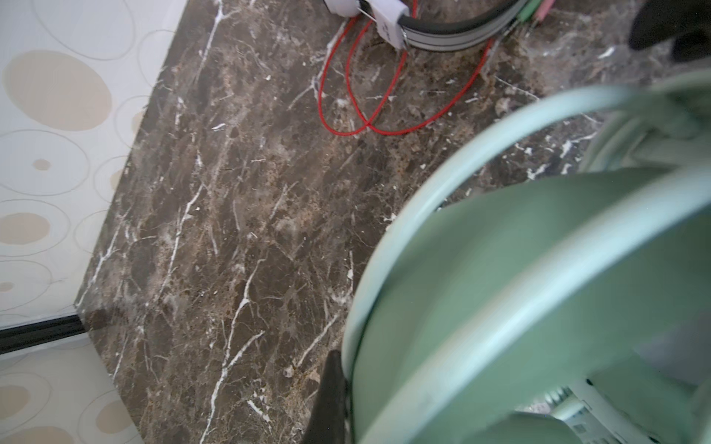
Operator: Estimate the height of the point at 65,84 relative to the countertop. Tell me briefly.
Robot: Its height is 0.094 m.
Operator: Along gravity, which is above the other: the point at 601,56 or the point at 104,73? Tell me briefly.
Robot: The point at 104,73 is higher.
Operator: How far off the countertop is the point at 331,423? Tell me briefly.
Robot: It's 0.197 m up.
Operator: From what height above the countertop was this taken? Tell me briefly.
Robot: The camera is at 0.252 m.
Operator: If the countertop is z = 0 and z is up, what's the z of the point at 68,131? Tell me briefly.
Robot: It's 0.077 m up.
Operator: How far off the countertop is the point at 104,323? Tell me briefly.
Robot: Its height is 0.000 m.
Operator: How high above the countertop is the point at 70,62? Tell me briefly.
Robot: Its height is 0.095 m.
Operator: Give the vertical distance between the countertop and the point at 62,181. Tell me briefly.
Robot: Its height is 0.066 m.
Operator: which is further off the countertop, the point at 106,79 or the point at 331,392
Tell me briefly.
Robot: It's the point at 331,392.
